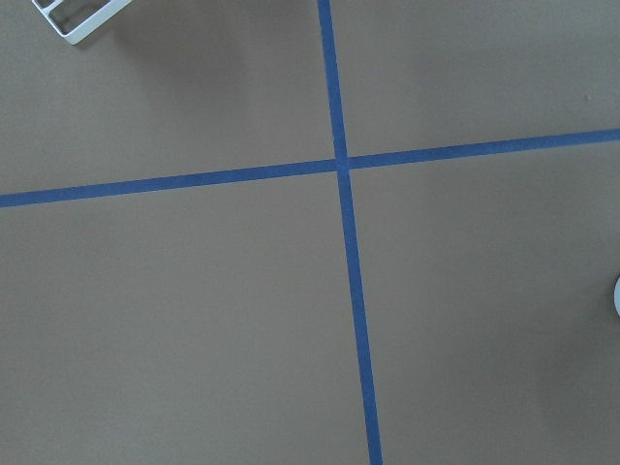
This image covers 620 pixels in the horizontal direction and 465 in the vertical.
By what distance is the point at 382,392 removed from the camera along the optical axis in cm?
36.5

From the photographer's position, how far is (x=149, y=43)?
1.196ft

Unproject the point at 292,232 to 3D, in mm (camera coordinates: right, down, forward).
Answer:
(-15, -2, 365)

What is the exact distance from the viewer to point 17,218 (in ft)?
1.186

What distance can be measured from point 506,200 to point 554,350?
129mm

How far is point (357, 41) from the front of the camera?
0.367 m

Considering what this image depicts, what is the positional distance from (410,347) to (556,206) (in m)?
0.166

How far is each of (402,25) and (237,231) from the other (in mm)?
214

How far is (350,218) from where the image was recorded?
1.200 feet

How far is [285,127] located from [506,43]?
0.194 meters

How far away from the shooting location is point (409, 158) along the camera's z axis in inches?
14.42

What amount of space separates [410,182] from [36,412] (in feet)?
1.161

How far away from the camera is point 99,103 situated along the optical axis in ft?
1.193

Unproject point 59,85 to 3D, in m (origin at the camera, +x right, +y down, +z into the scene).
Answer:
(-0.203, -0.121, 0.363)

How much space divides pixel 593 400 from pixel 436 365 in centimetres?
13.3

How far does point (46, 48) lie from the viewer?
0.363 meters

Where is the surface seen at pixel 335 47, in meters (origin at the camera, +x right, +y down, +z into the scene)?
(0.020, -0.152, 0.367)

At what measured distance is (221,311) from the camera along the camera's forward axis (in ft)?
1.192
